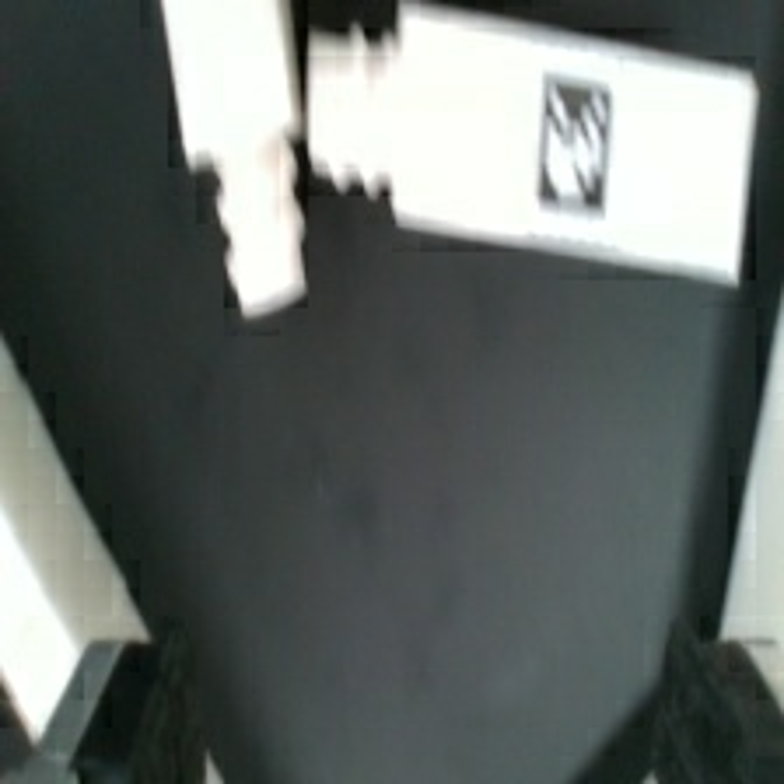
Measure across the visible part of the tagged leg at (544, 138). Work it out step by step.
Physical span ~ 13.6 cm
Opposite edges: (309, 98), (748, 173)
Span in the image = sqrt((748 - 309)**2 + (173 - 98)**2) = 445 px
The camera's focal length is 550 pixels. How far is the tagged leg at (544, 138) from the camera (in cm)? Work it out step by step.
Distance from the camera = focal length * physical span / span in the image = 550 * 13.6 / 445 = 16.8 cm
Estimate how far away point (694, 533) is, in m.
0.205
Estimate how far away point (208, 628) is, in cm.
20.2
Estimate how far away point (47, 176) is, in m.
0.184
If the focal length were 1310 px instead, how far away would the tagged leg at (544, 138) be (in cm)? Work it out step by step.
Distance from the camera = focal length * physical span / span in the image = 1310 * 13.6 / 445 = 40.0 cm
